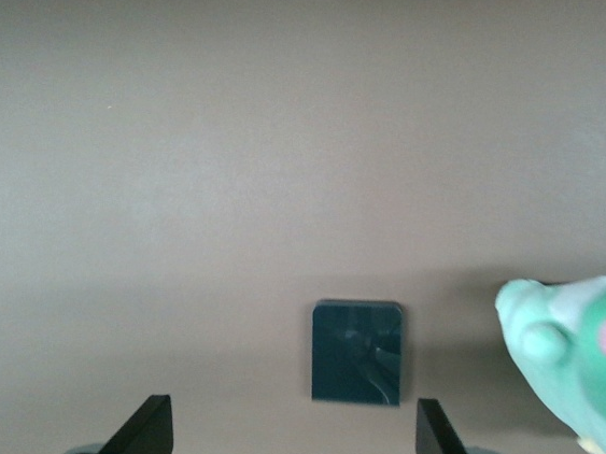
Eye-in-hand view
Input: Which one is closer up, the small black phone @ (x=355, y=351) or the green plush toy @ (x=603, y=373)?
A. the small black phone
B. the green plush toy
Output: B.
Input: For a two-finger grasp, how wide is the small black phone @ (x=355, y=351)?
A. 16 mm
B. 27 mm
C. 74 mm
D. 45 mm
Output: C.
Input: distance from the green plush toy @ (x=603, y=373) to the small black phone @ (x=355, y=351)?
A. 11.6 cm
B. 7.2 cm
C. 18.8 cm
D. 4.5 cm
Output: C.
